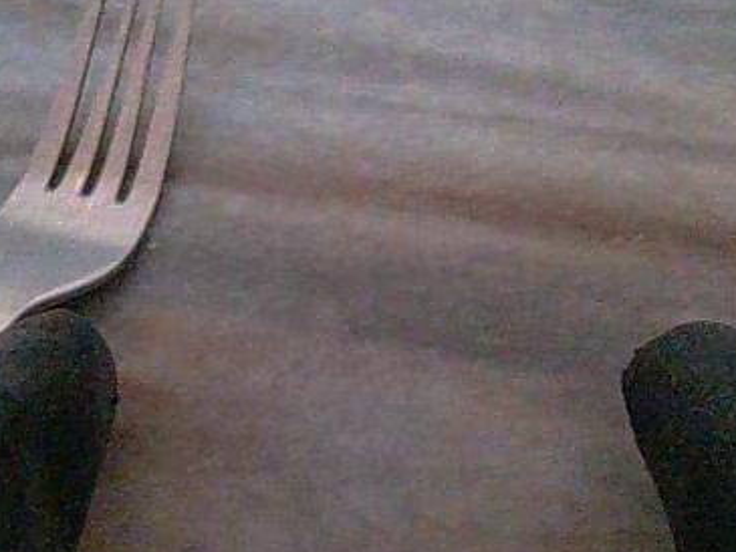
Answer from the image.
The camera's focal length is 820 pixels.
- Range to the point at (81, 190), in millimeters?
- 121mm
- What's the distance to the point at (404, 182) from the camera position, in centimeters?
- 12.8cm
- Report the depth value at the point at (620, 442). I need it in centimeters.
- 10.4cm
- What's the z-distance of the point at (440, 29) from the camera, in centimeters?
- 15.1cm
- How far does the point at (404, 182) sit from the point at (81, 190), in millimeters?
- 49mm
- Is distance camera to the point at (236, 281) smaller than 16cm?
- Yes
